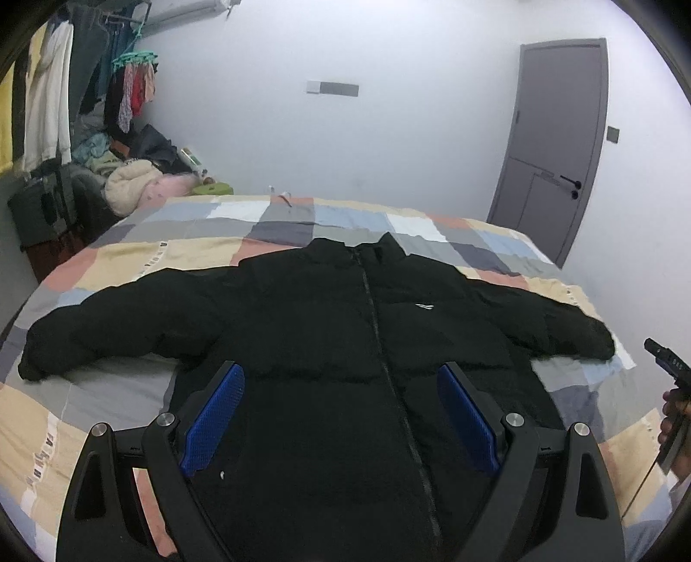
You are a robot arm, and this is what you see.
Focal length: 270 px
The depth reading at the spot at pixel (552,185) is 118.6 centimeters.
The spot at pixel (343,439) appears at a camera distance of 26.7 centimeters.
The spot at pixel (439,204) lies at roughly 197.5 centimeters from the camera.
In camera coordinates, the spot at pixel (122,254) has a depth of 55.2 centimeters.
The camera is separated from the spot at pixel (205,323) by 36.1 centimeters.
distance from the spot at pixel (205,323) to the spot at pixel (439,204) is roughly 204.4 centimeters
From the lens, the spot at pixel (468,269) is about 68.5 centimeters away.
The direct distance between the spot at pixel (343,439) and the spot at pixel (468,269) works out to 59.4 centimeters.
